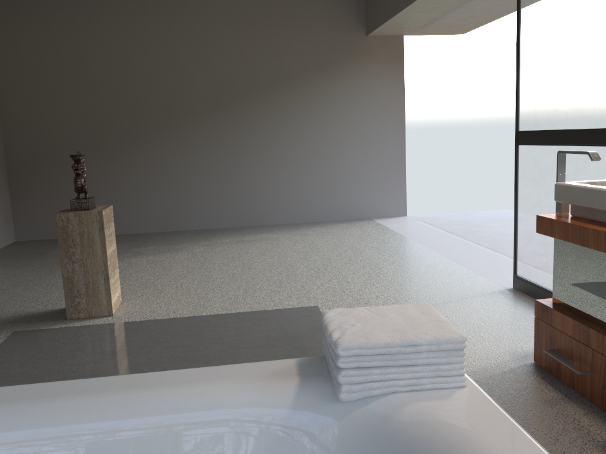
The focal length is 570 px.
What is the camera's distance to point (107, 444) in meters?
1.34

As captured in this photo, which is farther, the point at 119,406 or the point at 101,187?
the point at 101,187

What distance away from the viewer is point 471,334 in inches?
123

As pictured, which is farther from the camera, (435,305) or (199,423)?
(435,305)

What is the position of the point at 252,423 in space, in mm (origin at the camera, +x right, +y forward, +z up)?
(-122, 1379, -474)

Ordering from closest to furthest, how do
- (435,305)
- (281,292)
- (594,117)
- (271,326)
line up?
(271,326) → (435,305) → (281,292) → (594,117)

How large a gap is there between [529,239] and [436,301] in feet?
20.1

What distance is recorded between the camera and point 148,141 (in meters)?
7.00

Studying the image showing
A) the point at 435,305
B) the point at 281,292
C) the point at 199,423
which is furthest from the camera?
the point at 281,292

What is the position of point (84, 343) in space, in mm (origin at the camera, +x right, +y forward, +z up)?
(-1238, 3251, -662)

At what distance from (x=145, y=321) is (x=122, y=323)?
137 mm

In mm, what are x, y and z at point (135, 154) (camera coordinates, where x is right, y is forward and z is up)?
(-2052, 6996, 882)

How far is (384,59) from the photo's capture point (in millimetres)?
7245

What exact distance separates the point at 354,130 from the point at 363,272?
10.4ft

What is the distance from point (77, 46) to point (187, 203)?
7.36 ft

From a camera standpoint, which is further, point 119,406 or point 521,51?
point 521,51

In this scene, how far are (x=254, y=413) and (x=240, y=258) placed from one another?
4016mm

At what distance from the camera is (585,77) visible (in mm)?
5197

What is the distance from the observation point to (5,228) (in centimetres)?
667

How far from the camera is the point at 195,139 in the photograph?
707 cm

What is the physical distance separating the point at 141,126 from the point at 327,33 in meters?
2.56

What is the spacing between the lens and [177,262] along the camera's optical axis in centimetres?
532

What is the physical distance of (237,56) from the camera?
6.99m
